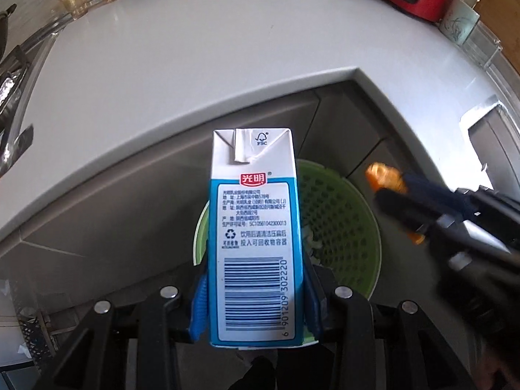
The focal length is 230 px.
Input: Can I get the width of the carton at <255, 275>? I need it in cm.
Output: 3.8
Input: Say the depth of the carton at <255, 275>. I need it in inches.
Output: 3.4
